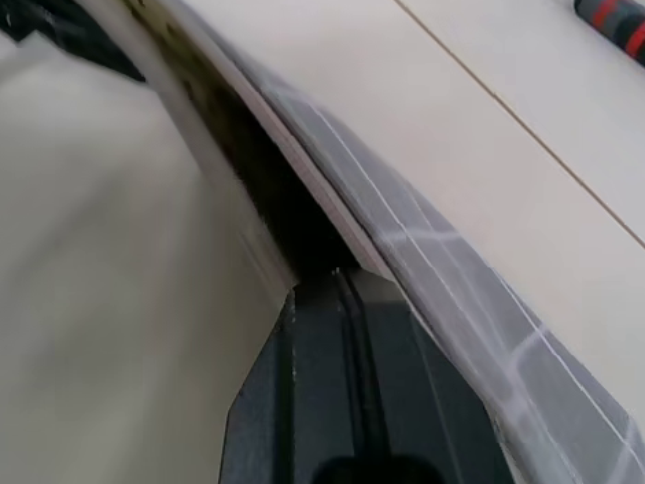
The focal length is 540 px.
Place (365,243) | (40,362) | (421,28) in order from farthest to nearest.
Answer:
(421,28)
(40,362)
(365,243)

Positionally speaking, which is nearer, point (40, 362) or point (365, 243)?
point (365, 243)

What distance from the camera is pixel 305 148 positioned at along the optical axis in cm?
9.8

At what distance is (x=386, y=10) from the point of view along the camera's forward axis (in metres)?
0.385

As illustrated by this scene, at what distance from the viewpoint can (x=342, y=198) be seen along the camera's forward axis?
98 millimetres

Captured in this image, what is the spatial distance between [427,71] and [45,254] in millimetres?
251

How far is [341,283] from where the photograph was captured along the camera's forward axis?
82 mm

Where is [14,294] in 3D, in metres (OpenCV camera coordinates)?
(-0.098, 0.017, 0.170)

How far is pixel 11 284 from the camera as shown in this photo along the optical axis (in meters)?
0.172

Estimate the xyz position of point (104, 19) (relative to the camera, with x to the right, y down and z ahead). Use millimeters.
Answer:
(-54, -55, 132)

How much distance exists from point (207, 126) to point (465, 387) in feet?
0.258

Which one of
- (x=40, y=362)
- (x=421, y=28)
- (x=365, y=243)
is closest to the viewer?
(x=365, y=243)

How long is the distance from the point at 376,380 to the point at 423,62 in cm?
31.7

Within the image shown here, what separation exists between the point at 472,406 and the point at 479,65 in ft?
1.118

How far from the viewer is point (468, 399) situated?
0.210 feet

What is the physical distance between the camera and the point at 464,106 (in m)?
0.323

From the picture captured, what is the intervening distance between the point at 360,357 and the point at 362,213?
0.036 m

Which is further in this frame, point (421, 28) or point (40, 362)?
point (421, 28)

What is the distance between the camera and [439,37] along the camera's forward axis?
1.236 feet

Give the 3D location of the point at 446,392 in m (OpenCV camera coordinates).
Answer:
(0.015, 0.018, 0.064)

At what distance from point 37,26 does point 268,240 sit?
138mm

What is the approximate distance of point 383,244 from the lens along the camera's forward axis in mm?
96
